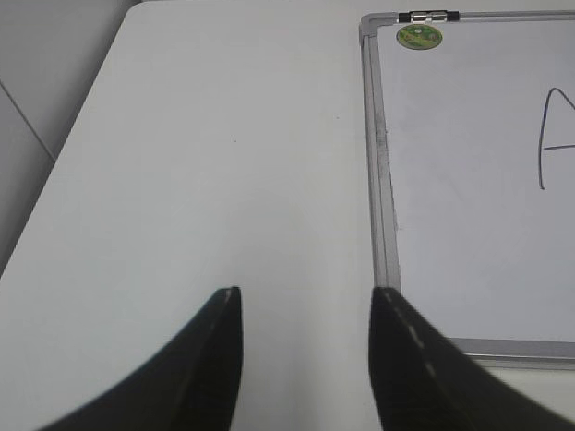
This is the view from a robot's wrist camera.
Along the optical axis, pixel <75, 14> is offset behind pixel <51, 265> by 15.5 centimetres.
Along the optical axis, pixel <78, 89> is offset behind pixel <386, 139> by 10.6 centimetres.
Along the optical axis, pixel <167, 76> is offset behind pixel <196, 321> by 47.0 centimetres.
The camera sees pixel <427, 84> at a depth of 51.5 centimetres.
Measured in 3D, the distance from pixel <427, 84> to pixel <75, 14> is 44.0 centimetres.
Pixel <386, 139> and pixel <51, 265> are 34.1 centimetres apart.
